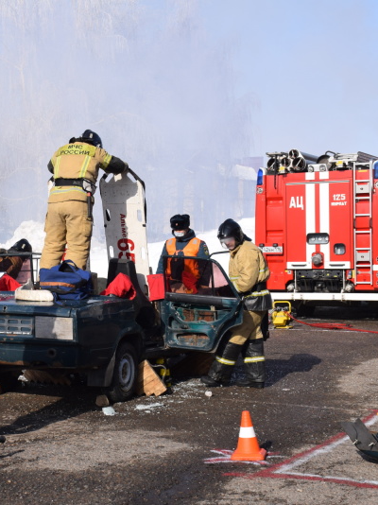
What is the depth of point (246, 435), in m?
5.69
